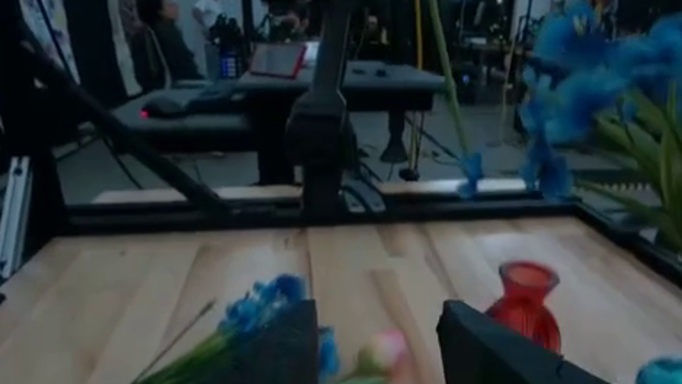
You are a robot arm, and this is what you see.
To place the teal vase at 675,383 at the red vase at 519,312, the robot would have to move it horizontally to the left in the image.
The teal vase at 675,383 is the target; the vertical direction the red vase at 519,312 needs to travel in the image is down.
